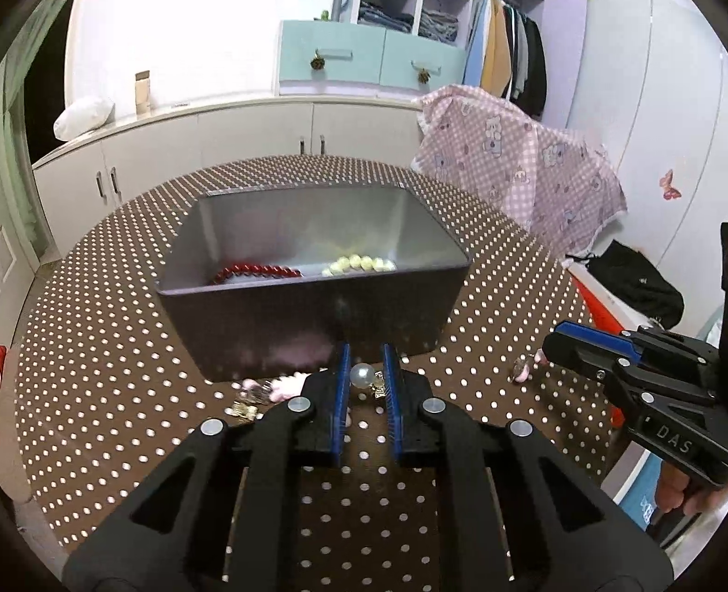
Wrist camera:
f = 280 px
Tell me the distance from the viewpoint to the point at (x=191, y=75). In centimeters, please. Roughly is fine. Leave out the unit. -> 78
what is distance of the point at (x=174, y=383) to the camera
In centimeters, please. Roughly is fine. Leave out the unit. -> 13
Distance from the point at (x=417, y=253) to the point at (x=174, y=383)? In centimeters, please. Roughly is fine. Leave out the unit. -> 17
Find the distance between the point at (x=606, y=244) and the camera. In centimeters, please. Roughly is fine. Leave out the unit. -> 93
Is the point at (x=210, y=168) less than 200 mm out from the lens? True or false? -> False.
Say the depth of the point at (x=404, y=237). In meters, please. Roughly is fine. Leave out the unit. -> 0.19
